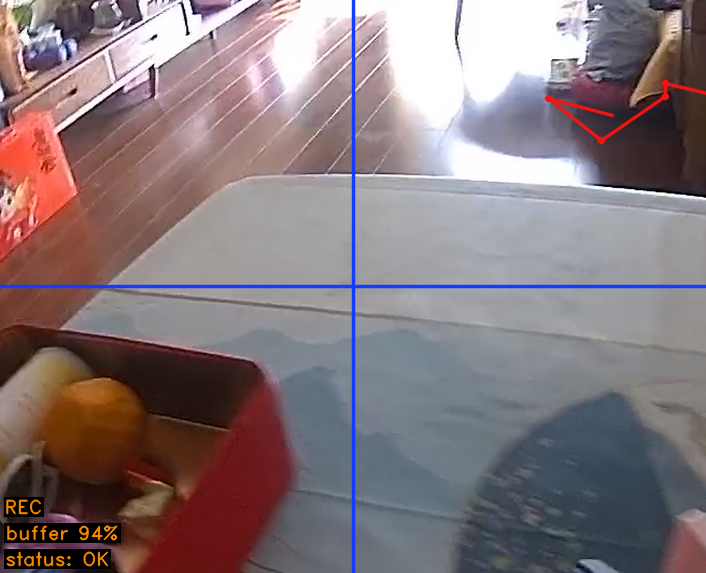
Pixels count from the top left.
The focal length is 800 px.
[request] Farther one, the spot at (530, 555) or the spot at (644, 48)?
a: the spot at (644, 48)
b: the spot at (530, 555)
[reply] a
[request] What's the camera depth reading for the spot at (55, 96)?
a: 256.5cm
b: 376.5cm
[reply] a
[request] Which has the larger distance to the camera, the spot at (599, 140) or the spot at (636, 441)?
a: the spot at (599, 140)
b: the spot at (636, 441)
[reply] a
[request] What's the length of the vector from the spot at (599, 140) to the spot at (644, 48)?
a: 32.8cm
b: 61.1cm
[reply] a
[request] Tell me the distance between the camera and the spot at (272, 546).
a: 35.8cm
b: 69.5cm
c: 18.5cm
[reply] a
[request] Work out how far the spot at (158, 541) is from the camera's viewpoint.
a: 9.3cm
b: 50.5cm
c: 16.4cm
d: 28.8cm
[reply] d
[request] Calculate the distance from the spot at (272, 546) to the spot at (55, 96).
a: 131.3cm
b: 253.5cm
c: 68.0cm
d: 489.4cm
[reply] b
